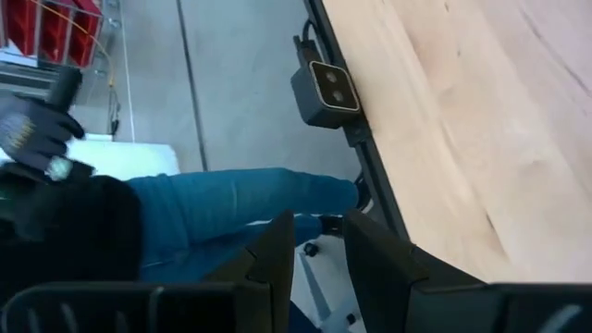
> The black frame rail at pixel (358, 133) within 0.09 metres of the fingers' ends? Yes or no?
No.
